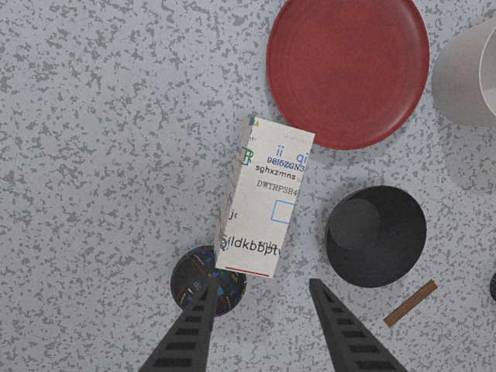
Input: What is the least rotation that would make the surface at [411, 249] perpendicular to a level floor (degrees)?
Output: 21
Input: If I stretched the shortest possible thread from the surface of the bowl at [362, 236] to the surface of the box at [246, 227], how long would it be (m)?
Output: 0.074
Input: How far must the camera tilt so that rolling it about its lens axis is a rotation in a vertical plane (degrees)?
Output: 78
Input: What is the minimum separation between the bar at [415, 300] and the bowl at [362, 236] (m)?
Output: 0.130
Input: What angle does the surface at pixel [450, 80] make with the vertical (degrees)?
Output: 2
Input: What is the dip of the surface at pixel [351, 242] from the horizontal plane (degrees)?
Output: 0
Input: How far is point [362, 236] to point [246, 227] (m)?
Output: 0.254
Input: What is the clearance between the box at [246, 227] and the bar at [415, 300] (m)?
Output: 0.290
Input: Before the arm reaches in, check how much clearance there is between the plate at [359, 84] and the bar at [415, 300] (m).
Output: 0.291
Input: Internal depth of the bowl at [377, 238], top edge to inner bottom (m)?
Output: 0.068
